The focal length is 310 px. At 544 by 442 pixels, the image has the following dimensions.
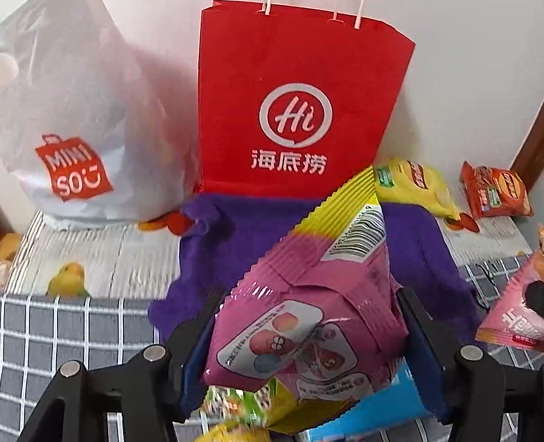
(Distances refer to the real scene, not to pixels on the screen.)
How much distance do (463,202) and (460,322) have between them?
12.66 inches

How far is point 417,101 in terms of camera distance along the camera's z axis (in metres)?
0.458

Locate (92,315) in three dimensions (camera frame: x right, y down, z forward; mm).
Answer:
(-202, 103, 290)

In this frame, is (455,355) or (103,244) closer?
(455,355)

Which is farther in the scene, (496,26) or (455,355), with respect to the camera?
(496,26)

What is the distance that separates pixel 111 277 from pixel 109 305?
4.8cm

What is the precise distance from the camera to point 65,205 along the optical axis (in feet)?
1.122

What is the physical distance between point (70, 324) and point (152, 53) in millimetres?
364

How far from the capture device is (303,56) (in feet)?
0.941

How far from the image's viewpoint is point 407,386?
0.225 meters

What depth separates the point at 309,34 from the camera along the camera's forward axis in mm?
268

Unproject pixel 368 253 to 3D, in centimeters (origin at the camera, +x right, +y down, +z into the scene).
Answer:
(3.1, 1.1, 9.7)

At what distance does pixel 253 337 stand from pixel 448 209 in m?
0.491

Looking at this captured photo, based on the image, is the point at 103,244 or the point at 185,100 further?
the point at 185,100

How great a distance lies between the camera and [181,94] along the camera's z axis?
1.375ft

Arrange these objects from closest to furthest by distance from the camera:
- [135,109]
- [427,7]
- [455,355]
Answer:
[455,355] → [135,109] → [427,7]

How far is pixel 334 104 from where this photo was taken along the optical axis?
1.076 feet

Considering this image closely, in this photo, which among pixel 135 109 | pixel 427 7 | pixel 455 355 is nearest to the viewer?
pixel 455 355

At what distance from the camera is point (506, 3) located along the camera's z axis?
12.16 inches

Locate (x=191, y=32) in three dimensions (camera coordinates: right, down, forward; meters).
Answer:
(-0.119, -0.255, 0.357)

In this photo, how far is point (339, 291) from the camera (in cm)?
8.4

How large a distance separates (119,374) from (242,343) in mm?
37

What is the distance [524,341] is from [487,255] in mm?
337
